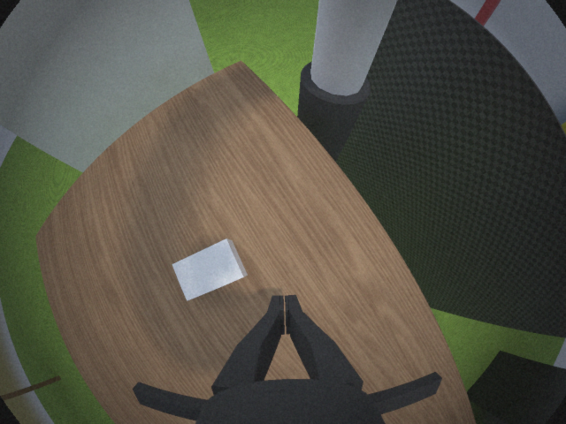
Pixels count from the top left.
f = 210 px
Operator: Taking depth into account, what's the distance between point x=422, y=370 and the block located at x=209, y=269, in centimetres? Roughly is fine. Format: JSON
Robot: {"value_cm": 27}
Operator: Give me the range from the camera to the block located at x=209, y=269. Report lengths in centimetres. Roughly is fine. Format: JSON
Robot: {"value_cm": 17}
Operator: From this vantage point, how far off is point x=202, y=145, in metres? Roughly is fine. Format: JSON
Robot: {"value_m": 0.22}
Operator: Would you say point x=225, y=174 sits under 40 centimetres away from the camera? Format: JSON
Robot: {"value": true}
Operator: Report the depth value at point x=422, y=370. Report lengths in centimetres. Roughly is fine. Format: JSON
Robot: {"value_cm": 16}
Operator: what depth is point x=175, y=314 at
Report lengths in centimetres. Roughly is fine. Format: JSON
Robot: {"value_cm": 18}
